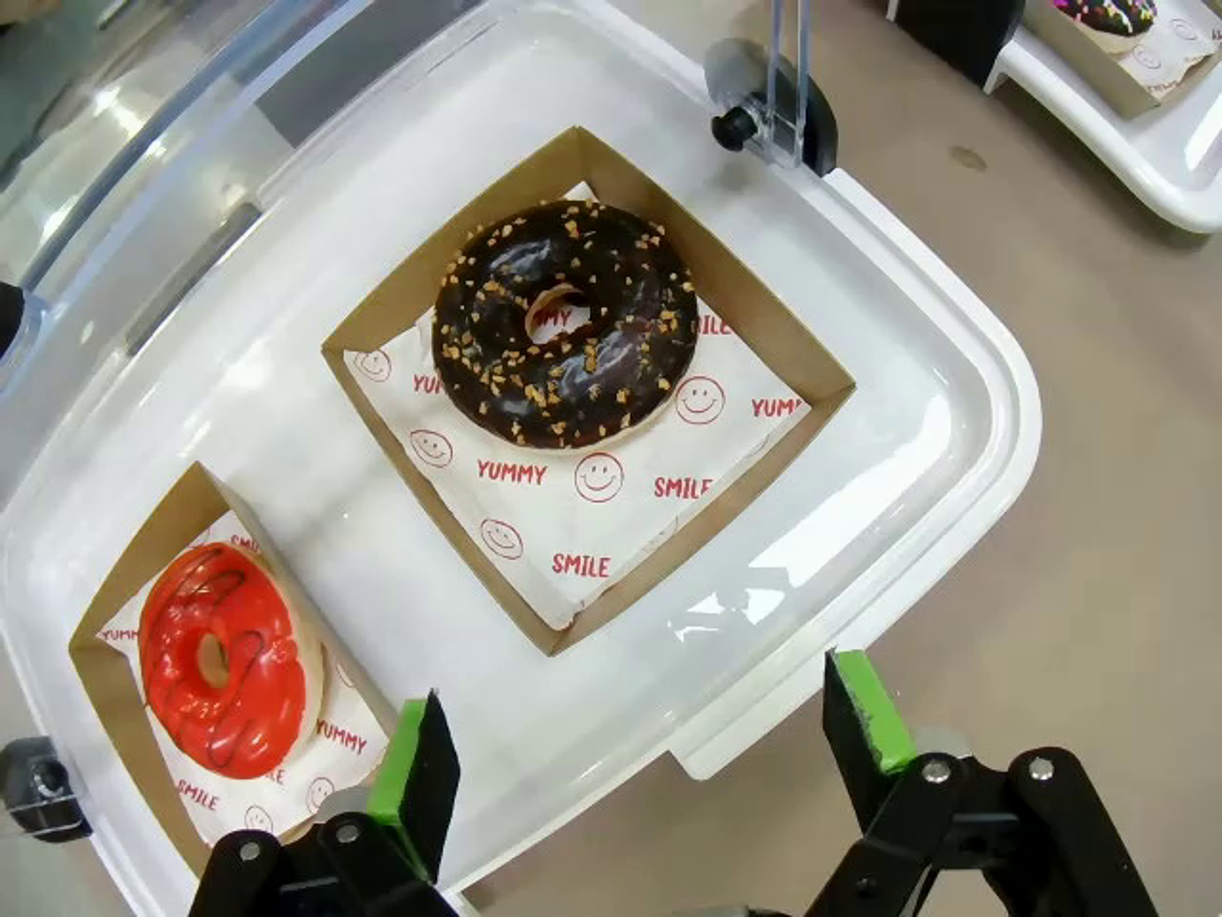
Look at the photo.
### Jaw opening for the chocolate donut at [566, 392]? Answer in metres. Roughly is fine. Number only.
0.09

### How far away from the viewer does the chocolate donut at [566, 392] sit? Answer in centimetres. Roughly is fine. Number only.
21

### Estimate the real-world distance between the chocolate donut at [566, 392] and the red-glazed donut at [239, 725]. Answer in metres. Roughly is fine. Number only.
0.17

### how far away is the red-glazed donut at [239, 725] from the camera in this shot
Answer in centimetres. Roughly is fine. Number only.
22

